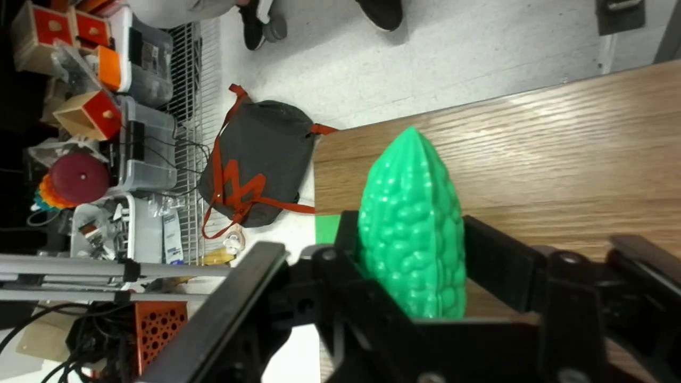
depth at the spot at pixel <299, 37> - 1.24 m
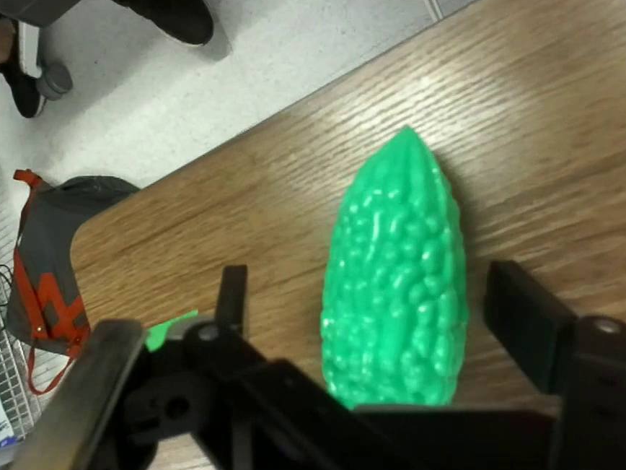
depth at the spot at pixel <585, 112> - 0.17 m
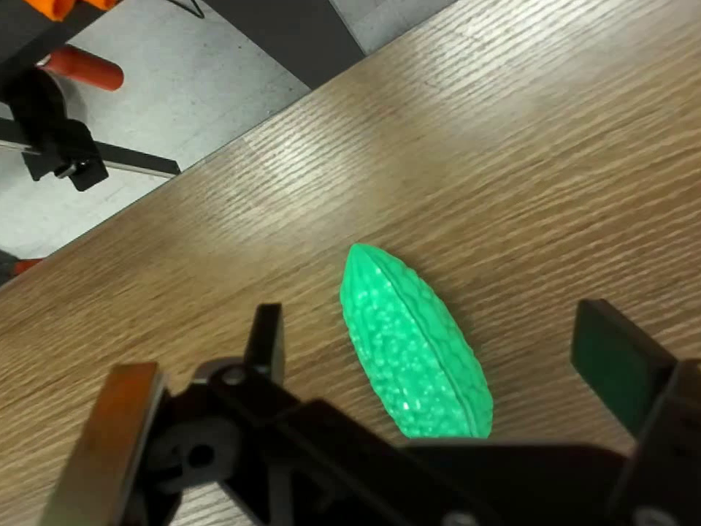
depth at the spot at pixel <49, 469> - 0.30 m
